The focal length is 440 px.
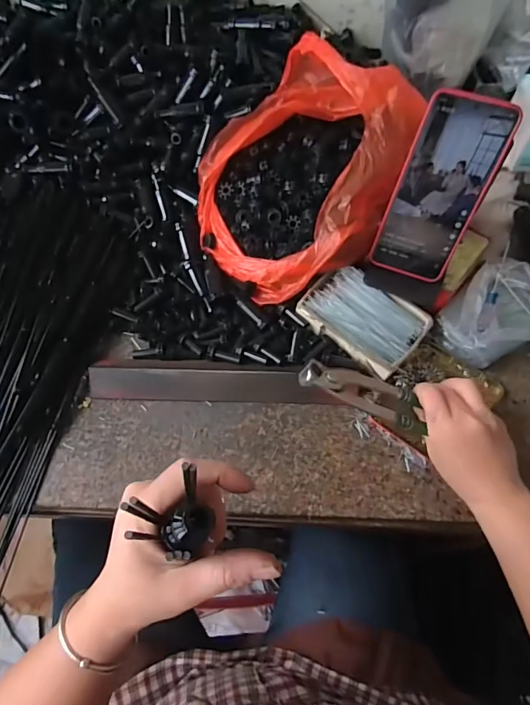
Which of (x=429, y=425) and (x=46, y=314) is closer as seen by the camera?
(x=429, y=425)

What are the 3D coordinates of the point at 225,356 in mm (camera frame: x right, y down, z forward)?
(-45, 6, 481)

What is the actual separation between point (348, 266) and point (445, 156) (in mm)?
139

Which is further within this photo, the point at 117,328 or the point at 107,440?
the point at 117,328

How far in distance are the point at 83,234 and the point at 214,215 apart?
15.4 cm

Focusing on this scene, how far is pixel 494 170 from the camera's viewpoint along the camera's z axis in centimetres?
41.9

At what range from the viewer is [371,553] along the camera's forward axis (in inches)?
23.10

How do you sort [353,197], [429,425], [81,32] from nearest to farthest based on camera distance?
[429,425], [353,197], [81,32]

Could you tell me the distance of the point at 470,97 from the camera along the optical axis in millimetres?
400

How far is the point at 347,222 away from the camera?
0.45 meters

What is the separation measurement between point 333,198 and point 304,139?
0.12 m

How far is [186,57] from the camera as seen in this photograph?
568 mm

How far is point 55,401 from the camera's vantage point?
452 millimetres

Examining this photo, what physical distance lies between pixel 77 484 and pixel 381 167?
0.45 m

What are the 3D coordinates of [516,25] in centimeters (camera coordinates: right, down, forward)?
(28.9, -37.9, 54.5)

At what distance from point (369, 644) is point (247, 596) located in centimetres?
59.9

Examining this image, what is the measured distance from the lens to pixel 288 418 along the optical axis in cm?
46.7

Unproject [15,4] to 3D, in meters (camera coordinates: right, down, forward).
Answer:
(-0.338, -0.470, 0.588)

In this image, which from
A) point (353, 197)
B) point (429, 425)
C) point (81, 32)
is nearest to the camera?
point (429, 425)

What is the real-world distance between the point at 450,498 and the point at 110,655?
0.33m

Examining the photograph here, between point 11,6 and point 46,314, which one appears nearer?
point 46,314

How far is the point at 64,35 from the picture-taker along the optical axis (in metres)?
0.58

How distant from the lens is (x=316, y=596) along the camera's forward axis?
1.781 ft
